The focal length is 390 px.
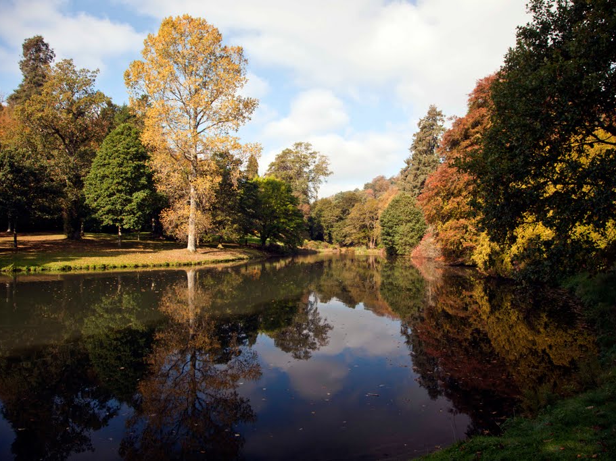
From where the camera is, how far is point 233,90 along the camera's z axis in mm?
34609

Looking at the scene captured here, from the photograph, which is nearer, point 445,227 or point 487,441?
point 487,441

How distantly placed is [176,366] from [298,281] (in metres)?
17.8

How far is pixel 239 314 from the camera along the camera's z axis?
52.8ft

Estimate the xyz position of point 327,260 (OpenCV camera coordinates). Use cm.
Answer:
(255, 393, 5043)

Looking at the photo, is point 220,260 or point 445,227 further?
point 220,260

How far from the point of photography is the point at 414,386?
8.83 metres

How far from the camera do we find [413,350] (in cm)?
1166

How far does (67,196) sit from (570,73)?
136 feet

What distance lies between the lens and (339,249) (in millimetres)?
79385

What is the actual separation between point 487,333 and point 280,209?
44806 millimetres

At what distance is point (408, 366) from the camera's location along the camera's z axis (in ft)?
33.5

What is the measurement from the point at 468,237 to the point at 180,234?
92.3 feet

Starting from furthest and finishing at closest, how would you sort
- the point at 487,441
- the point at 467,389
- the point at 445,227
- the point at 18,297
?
the point at 445,227, the point at 18,297, the point at 467,389, the point at 487,441

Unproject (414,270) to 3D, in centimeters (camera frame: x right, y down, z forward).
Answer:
(999, 379, 3637)

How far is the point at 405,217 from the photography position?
55636 mm

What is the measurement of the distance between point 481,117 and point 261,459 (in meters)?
24.7

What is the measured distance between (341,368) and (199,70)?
3153cm

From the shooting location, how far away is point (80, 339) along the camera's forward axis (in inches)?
470

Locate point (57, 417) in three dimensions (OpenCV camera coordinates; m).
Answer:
(-4.52, 3.37, 7.14)

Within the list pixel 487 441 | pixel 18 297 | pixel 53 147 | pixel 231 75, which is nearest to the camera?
pixel 487 441

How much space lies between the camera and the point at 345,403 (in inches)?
315

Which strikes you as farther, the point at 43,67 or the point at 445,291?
the point at 43,67
